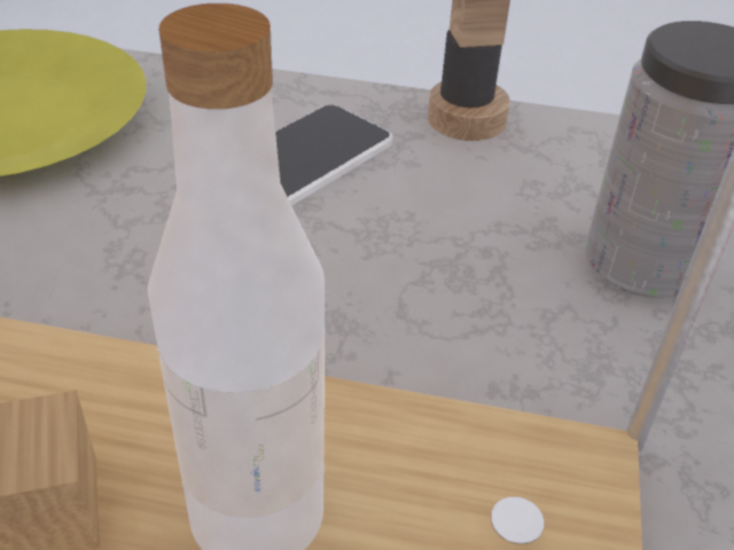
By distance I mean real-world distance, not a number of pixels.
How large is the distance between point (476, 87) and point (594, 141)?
102 millimetres

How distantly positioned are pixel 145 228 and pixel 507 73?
1923 millimetres

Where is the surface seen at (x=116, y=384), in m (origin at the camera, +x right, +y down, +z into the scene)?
(-0.128, 0.056, 0.433)

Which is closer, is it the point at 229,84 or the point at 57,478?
the point at 229,84

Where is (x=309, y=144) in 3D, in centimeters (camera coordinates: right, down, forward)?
(-4.2, -9.4, 61.0)

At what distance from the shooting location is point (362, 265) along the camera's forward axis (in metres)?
0.525

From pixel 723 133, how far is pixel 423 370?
19.7 cm

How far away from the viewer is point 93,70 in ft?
2.212

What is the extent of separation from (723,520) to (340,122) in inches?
14.99

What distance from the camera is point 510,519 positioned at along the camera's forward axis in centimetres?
38.0

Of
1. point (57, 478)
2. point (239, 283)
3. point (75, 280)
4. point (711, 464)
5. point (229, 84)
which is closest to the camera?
point (229, 84)

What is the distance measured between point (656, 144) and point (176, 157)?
0.289 meters

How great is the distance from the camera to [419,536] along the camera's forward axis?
0.374 m

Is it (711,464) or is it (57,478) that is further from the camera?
(711,464)

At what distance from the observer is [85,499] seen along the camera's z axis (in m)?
0.345

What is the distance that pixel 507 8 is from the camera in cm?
58.8

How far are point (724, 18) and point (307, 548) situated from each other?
2.704 meters

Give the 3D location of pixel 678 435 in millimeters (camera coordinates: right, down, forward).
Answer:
(160, 83, 433)

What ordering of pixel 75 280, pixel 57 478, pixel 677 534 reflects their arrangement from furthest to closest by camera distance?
1. pixel 75 280
2. pixel 677 534
3. pixel 57 478

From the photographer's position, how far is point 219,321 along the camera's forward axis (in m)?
0.265

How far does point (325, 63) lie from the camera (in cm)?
232.3

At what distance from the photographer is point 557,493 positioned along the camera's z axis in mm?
394

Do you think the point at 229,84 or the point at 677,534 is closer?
the point at 229,84
